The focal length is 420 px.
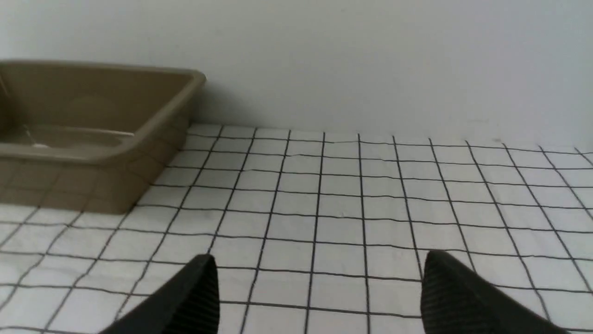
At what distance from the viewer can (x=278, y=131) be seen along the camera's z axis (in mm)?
595

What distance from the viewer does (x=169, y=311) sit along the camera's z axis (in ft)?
0.279

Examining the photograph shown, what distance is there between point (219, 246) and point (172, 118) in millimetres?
144

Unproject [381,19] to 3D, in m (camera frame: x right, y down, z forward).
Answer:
(0.091, -0.185, 0.503)

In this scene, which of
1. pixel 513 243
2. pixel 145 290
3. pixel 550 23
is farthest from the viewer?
pixel 550 23

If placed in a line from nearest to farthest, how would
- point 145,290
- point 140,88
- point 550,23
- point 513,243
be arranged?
point 145,290 < point 513,243 < point 550,23 < point 140,88

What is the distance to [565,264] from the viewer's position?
1.277ft

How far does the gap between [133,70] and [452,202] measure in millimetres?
417

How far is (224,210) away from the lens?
44.0cm

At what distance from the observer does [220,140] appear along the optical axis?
1.862 ft

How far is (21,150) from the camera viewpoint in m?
0.365

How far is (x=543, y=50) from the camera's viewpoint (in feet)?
1.658

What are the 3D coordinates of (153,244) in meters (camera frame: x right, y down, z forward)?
(-0.142, 0.065, 0.396)

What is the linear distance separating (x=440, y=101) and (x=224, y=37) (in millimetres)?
291

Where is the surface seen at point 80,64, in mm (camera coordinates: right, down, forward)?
(-284, -140, 536)

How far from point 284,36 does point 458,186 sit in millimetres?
279

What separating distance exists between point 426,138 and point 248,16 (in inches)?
11.30

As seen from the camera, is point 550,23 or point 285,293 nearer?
point 285,293

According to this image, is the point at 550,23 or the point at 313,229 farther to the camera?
the point at 550,23

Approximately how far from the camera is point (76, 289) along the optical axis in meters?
0.348

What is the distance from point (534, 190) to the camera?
488 millimetres

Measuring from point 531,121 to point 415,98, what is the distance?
0.512 ft

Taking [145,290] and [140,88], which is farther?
[140,88]
